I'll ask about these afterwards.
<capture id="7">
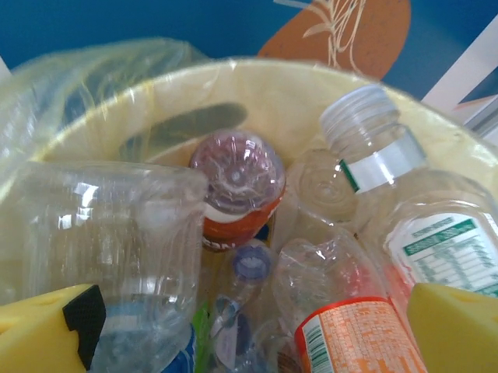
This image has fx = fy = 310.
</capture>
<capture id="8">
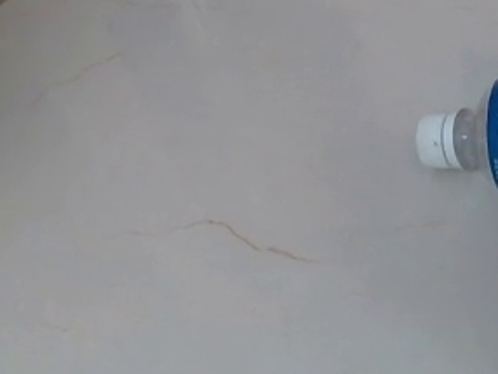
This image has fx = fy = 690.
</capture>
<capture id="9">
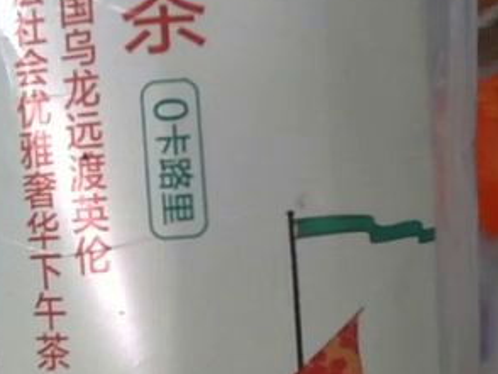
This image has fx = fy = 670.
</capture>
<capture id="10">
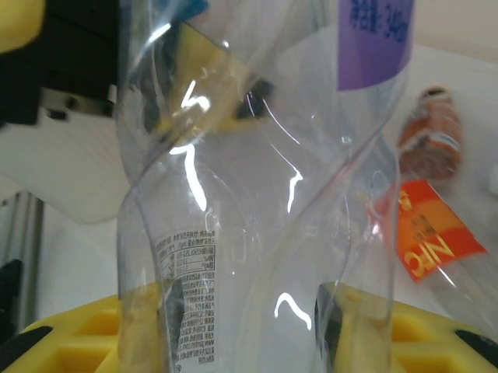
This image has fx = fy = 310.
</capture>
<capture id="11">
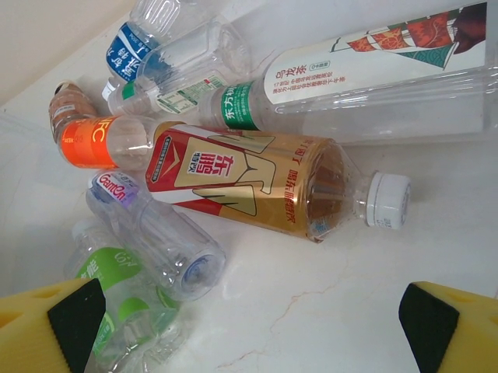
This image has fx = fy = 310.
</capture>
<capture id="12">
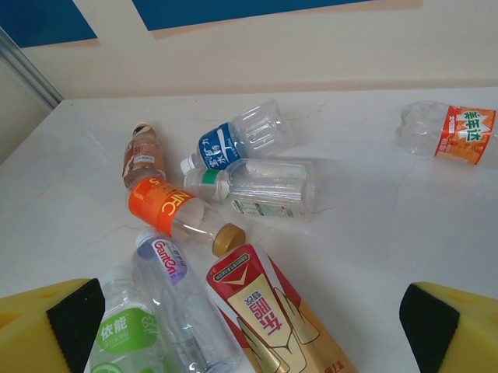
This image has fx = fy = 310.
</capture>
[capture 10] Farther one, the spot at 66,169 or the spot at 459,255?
spot at 66,169
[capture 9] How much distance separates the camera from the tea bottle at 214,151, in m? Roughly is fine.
0.06
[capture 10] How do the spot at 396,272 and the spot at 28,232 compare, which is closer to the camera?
spot at 396,272
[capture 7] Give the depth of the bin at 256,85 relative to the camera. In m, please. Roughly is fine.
0.18
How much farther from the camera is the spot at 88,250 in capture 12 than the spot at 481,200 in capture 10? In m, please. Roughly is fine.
0.12
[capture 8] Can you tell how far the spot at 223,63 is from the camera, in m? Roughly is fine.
0.50
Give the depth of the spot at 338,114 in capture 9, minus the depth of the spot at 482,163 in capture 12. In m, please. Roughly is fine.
-0.26
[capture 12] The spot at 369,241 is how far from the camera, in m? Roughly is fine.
0.32
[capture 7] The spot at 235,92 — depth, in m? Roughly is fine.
0.18
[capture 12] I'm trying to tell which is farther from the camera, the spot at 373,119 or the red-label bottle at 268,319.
spot at 373,119
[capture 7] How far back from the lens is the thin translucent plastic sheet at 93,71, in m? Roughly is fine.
0.13
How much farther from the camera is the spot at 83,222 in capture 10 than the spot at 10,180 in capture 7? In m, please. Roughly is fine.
0.37
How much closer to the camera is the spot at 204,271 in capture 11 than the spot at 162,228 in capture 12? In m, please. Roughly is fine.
0.12
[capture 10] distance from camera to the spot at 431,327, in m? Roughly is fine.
0.06
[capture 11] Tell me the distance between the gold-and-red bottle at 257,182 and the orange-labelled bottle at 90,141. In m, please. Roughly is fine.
0.21
